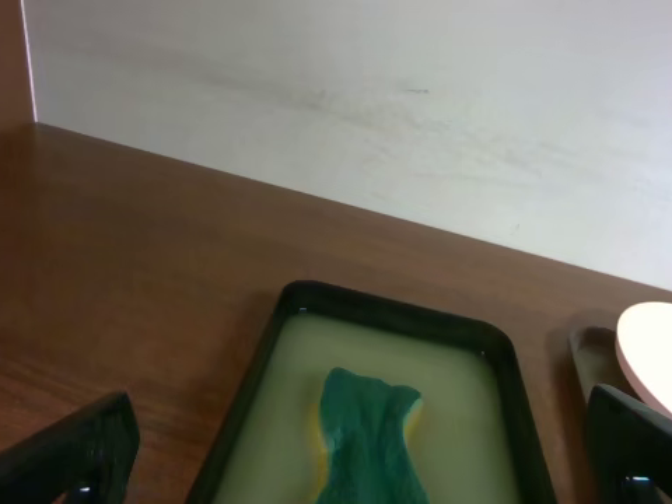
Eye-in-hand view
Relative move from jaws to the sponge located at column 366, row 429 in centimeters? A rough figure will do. It needs 0 cm right, 14 cm down and 13 cm forward.
